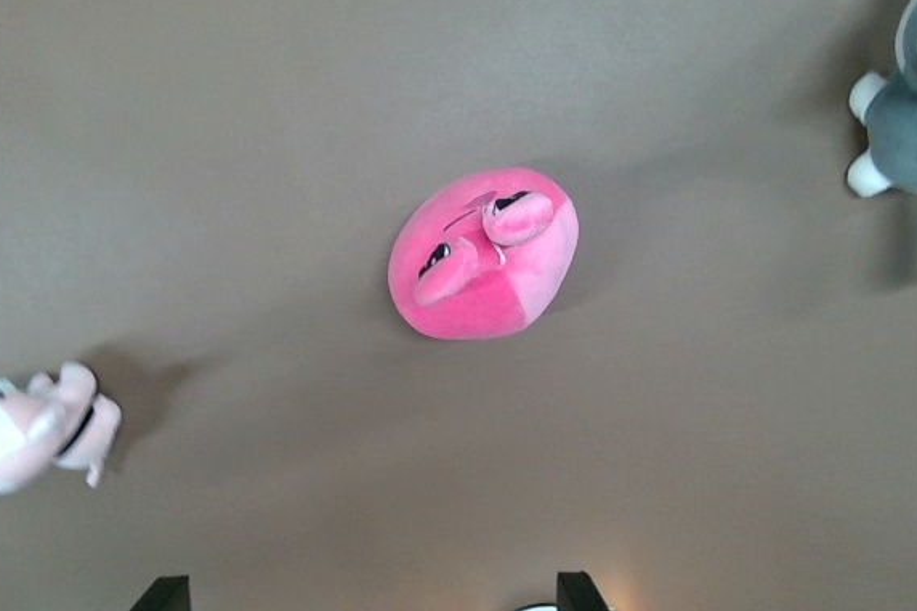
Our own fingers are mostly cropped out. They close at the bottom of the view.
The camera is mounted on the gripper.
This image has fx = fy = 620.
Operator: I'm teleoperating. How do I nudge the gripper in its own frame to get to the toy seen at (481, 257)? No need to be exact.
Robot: 7 cm to the right, then 10 cm up, then 36 cm forward.
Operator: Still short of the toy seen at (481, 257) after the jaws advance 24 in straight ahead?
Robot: No.
